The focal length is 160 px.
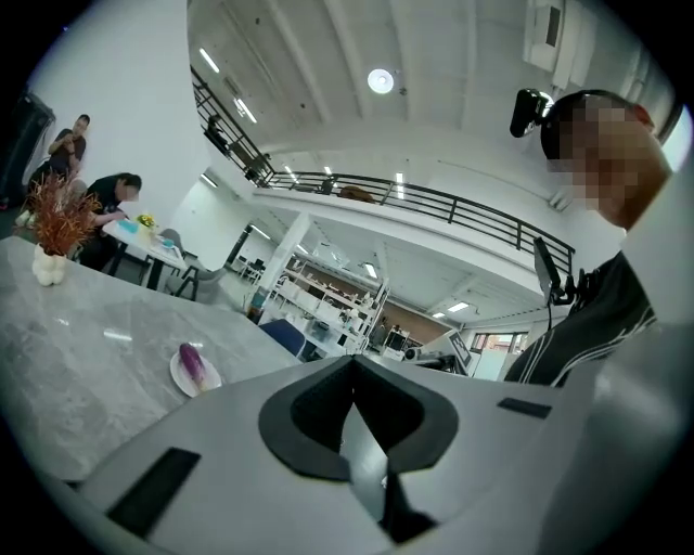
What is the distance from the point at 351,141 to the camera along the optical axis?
4.25 m

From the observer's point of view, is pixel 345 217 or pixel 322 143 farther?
pixel 322 143

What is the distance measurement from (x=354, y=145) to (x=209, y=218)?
5.16m

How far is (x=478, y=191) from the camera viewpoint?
293.3 cm

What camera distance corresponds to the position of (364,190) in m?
3.67

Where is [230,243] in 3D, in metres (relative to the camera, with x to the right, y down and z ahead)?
(-4.379, -1.187, 5.204)

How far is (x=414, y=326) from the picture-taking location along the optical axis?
17.144ft

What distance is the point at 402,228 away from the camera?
2.56 meters

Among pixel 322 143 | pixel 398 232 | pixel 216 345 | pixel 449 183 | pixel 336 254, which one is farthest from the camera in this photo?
pixel 322 143

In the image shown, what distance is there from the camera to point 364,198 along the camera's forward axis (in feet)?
11.54

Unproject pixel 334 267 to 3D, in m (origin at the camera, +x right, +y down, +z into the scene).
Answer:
(-0.257, -0.143, 2.763)

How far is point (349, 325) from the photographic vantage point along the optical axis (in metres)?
2.59

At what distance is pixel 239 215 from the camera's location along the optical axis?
16.755ft

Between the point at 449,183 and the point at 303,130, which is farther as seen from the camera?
the point at 303,130

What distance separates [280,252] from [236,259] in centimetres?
381.3

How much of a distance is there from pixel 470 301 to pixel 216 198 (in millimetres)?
8196

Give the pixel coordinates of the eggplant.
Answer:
(191, 365)

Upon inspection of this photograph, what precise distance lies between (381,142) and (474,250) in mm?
4026
